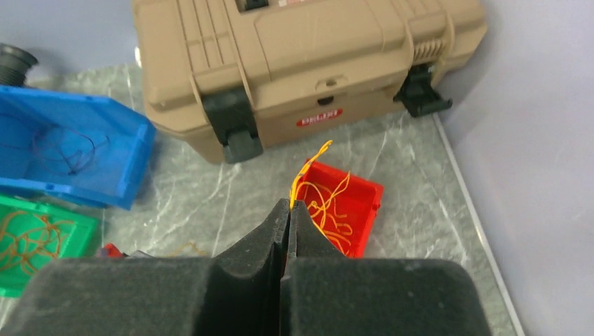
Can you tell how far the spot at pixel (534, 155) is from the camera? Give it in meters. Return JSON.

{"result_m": 0.395}

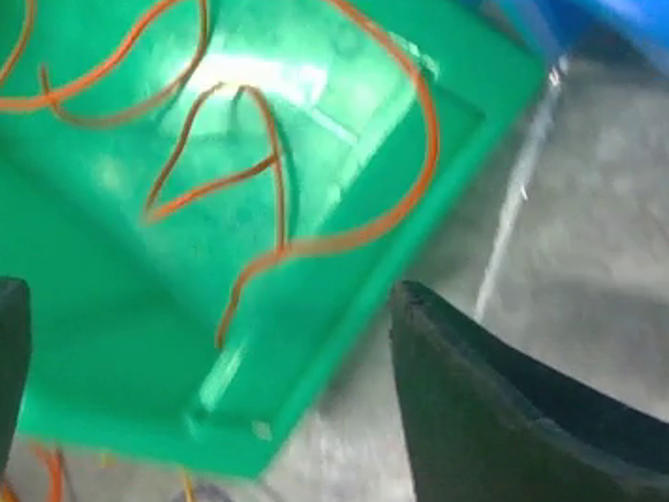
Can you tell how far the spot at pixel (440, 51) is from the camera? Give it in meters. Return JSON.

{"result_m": 0.161}

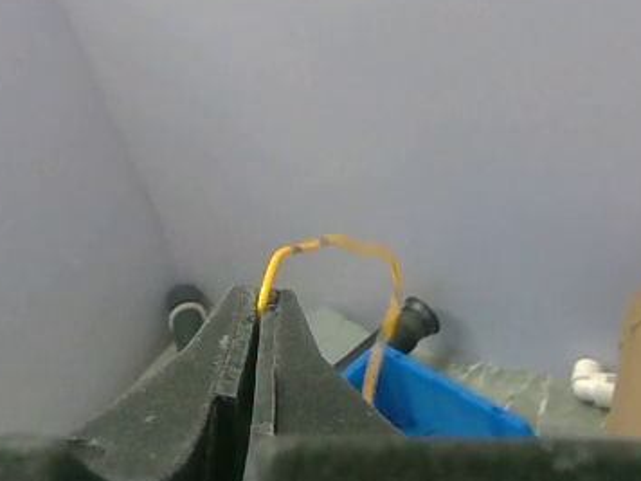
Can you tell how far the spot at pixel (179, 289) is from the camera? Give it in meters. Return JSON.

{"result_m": 1.216}

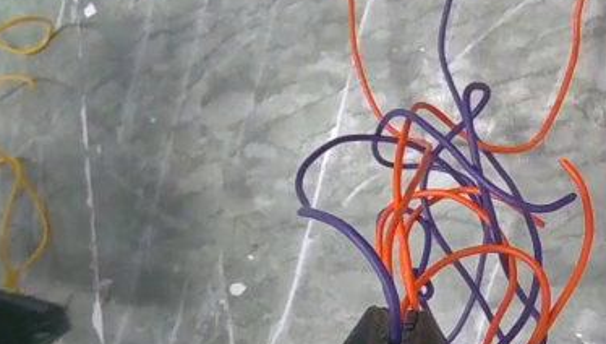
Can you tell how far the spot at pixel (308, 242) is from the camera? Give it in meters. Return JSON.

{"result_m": 0.273}

